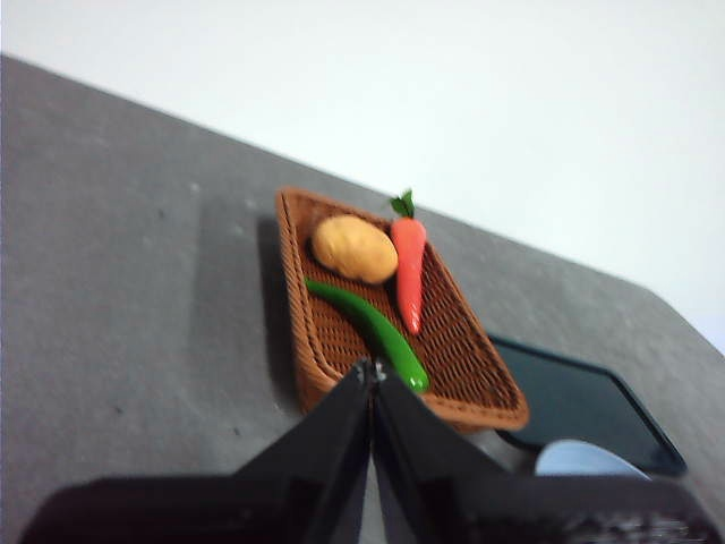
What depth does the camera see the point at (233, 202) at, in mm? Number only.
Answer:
580
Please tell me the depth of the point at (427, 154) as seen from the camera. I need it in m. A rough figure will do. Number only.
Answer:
0.84
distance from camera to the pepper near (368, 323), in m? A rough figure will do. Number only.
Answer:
0.45
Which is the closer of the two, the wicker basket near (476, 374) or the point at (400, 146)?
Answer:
wicker basket near (476, 374)
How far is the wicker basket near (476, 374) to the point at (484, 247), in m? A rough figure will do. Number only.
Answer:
0.45
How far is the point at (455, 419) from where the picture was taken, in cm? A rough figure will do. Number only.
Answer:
35
